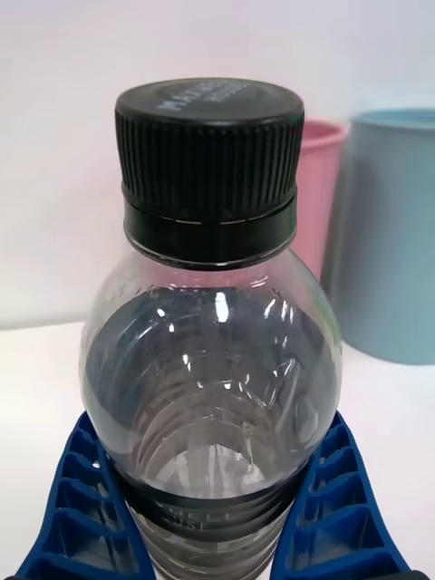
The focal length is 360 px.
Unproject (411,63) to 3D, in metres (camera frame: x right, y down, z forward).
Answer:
(0.200, -0.233, 0.361)

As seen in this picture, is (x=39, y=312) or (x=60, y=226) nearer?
(x=60, y=226)

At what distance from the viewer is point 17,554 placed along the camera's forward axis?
0.747ft

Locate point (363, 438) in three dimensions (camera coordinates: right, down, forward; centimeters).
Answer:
(12.5, 12.4, 29.9)

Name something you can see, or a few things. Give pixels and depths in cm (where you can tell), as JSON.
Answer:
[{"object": "pink bin", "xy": [317, 195], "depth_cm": 24.4}, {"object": "bottle", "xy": [213, 362]}]

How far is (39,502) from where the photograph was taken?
10.13 inches

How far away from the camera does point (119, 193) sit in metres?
0.385

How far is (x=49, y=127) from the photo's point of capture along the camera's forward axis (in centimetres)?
34.4

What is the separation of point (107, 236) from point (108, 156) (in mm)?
89

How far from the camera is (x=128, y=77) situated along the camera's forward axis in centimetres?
33.2

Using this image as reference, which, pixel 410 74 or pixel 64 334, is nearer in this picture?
pixel 410 74

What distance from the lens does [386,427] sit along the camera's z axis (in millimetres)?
309

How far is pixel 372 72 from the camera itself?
0.359 meters

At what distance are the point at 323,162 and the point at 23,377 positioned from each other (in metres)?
0.355

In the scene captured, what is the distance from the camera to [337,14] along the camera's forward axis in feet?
1.084

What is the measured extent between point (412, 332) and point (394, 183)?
0.486 feet

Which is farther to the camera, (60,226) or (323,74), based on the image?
(60,226)

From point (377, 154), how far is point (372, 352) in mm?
201
